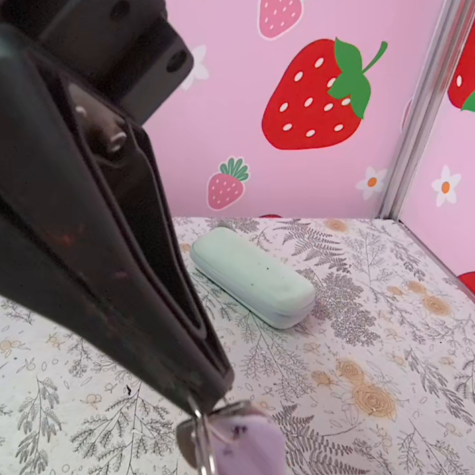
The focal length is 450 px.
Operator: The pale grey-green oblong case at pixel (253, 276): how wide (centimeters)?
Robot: Close to 7.1 cm.
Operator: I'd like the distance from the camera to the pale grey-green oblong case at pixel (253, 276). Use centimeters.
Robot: I'd estimate 54.6 cm.
